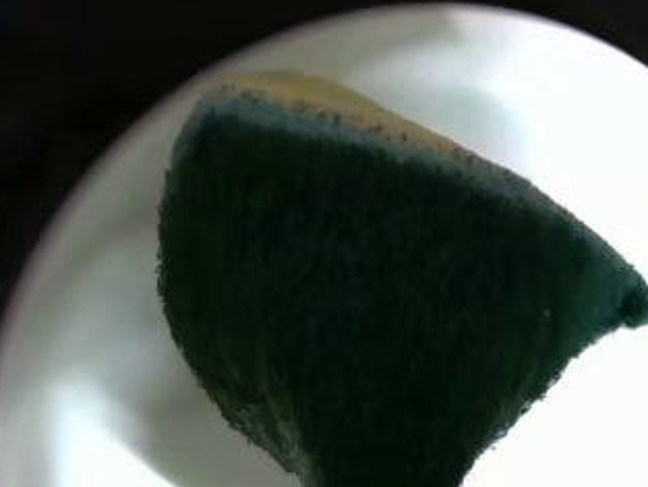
Which sits closer to the camera, the spot at [125, 264] or the dark green sponge at [371, 303], in this frame?
dark green sponge at [371, 303]

At what distance from the camera does the spot at [591, 166] appear, in centimeters? Round it.
17

Between the spot at [597, 108] and the spot at [524, 303], what's closest to the camera?
spot at [524, 303]

How far is the spot at [557, 438] from me, looking through this camera, in centimeters? Round it.
17

What's the depth to the spot at [243, 363], in centimeters? Round it.
8

What's the camera's distance to the spot at [65, 299], in centimeters? Round it.
14

Now find how far the dark green sponge at [371, 303] is from the spot at [65, 299]. Answer in centimeters. Round it.
9

What's the 3D distance the spot at [597, 108] to the spot at [557, 438], in centimeters? Round it.
8

